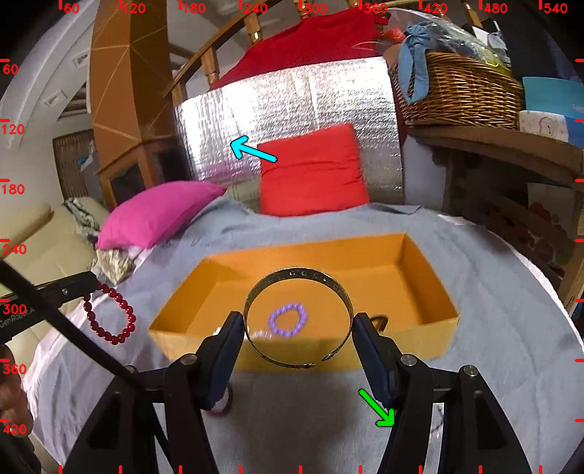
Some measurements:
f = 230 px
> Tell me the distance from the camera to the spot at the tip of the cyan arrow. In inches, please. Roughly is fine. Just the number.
35
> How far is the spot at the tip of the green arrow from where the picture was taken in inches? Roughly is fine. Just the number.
6
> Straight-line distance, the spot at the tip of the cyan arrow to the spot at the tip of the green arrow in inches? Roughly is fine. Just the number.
42
